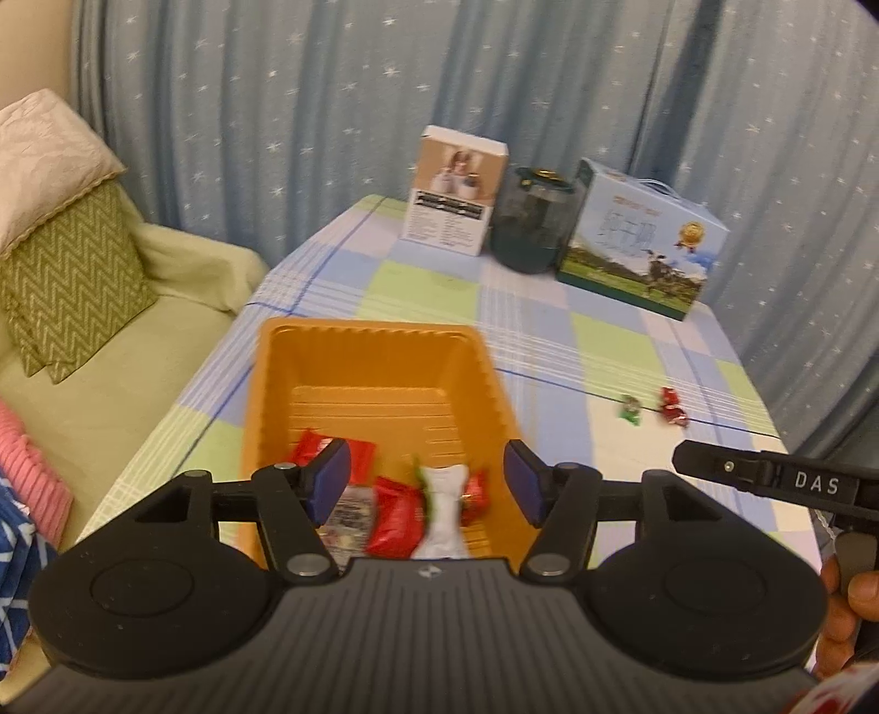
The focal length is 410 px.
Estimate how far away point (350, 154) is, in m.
0.83
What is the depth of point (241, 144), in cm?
86.3
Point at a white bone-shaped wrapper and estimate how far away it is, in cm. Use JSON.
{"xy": [448, 508], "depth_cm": 30.2}
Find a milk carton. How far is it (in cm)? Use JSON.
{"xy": [639, 242], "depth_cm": 61.0}
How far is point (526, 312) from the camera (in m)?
0.58
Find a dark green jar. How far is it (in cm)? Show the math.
Location: (535, 226)
Endpoints: (494, 205), (565, 234)
Span in the image = √((565 - 494)² + (234 - 205)²) = 77 px
Real span ≈ 12.7 cm
Distance = focal length × real span / span in the image = 410 × 12.7 / 77 = 67.6 cm
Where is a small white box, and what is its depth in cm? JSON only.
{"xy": [456, 194], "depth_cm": 62.1}
